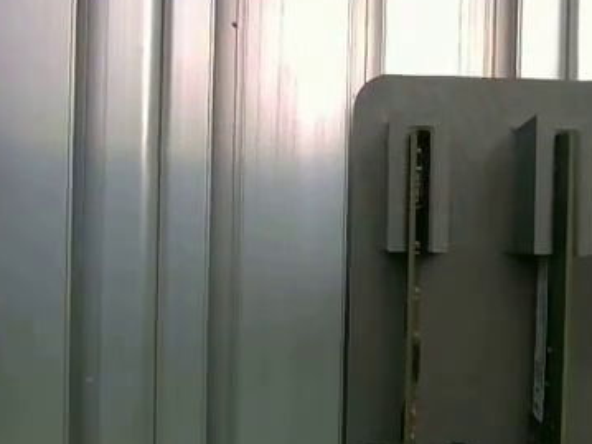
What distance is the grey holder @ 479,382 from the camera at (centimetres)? 17.6 centimeters
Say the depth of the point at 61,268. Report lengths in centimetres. 19.5 centimeters
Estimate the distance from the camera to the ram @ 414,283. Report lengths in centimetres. 16.9 centimeters
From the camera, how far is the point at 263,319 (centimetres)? 18.9 centimeters
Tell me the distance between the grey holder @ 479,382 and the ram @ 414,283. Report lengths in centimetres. 3.5 centimeters
